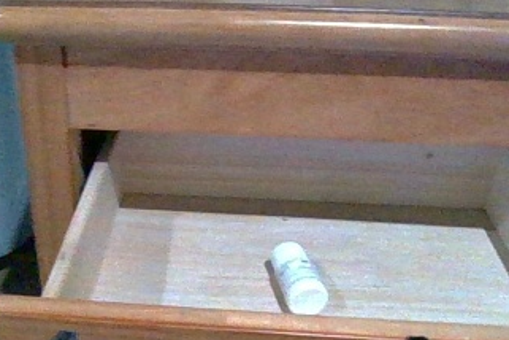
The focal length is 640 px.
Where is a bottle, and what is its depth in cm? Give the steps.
Pixel: (303, 291)
Edges: (281, 287), (315, 270)
Span in pixels = sqrt((315 - 281)**2 + (287 - 270)**2) = 38 px
True span ~ 2.6 cm
Depth = focal length * true span / span in pixels = 640 * 2.6 / 38 = 43.8 cm
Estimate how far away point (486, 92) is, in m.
0.401
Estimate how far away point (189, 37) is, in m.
0.385
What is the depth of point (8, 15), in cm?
39.6
